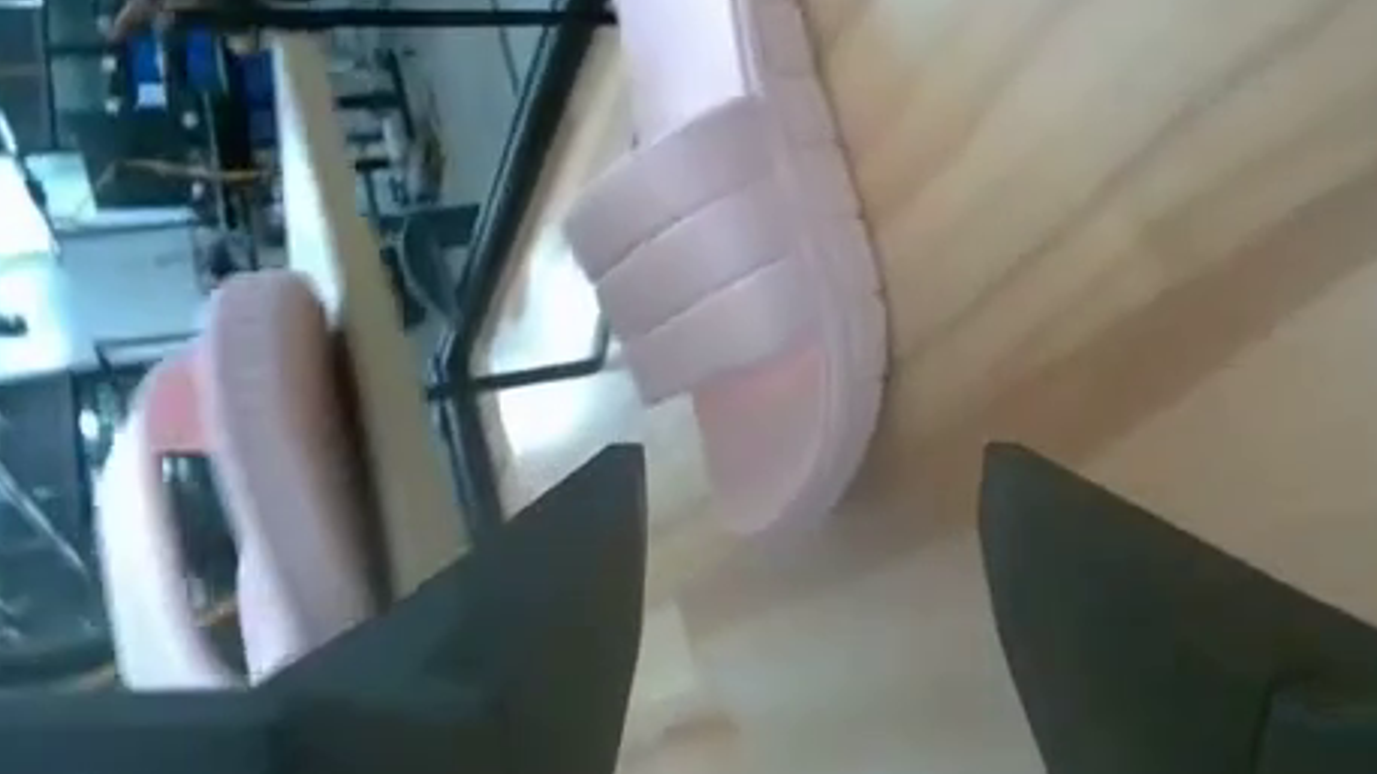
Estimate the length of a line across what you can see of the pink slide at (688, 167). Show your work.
Actual size ≈ 7.9 cm
Endpoints: (583, 198), (831, 126)
Size in pixels = √((831 - 583)² + (198 - 126)²) = 258 px
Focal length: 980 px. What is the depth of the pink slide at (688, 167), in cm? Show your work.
Distance from the camera = focal length × actual size / size in pixels = 980 × 7.9 / 258 = 30.0 cm
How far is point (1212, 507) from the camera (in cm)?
19.8
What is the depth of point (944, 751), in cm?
28.8
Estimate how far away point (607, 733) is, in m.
0.08
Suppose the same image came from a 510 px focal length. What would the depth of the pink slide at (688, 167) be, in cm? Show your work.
Distance from the camera = focal length × actual size / size in pixels = 510 × 7.9 / 258 = 15.6 cm
